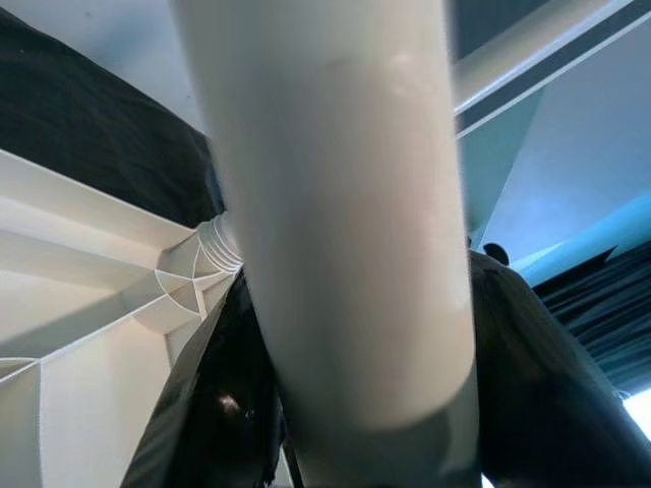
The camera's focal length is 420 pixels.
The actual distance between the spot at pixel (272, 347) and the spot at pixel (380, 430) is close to 20 mm.
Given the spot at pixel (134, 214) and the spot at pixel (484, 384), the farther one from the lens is the spot at pixel (134, 214).
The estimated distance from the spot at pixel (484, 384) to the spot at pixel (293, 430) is 31 mm.
